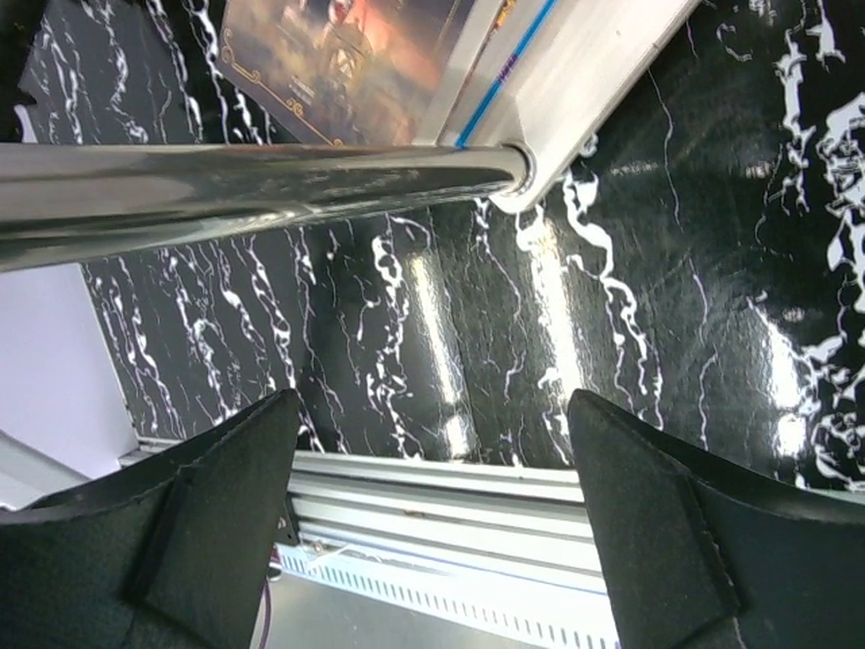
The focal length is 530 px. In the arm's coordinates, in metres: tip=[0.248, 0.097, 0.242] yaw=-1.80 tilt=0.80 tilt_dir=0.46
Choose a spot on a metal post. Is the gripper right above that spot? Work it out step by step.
Metal post: pixel (76, 203)
Spot straight below the gripper: (635, 274)
Gap right in the image ~ -0.050 m
Gap up in the image ~ 0.055 m
Image right, in the arm's axes = (cos(yaw), sin(yaw)) = (cos(-1.80), sin(-1.80)) = (-0.227, -0.974)
Image up, in the arm's axes = (-sin(yaw), cos(yaw)) = (0.974, -0.227)
Move = gap right * image right + gap up * image up = -0.050 * (-0.227, -0.974) + 0.055 * (0.974, -0.227) = (0.065, 0.036) m
Target = tip + move = (0.248, 0.097) + (0.065, 0.036) = (0.313, 0.133) m
Length of the move = sqrt(0.065**2 + 0.036**2) = 0.074 m
Lined up (within 0.02 m)? 0.074 >= 0.02, so no
